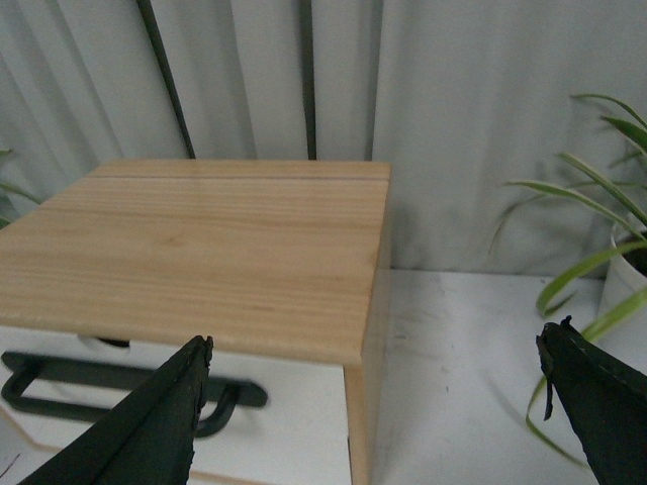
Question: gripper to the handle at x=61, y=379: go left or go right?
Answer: left

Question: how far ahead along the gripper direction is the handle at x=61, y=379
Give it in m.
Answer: 0.127 m

